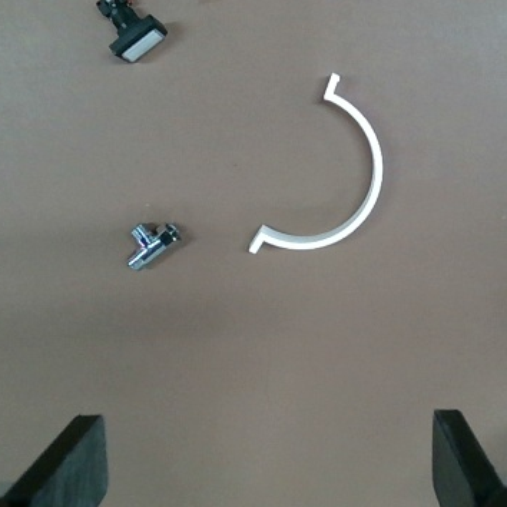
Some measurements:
**Question:** Does the small metal fitting seen at (153, 241) lie on the left-hand or right-hand side of the gripper?
**Answer:** Left.

**Question:** How far must the jaws travel forward to reach the level of the small metal fitting seen at (153, 241)?
**Answer:** ~398 millimetres.

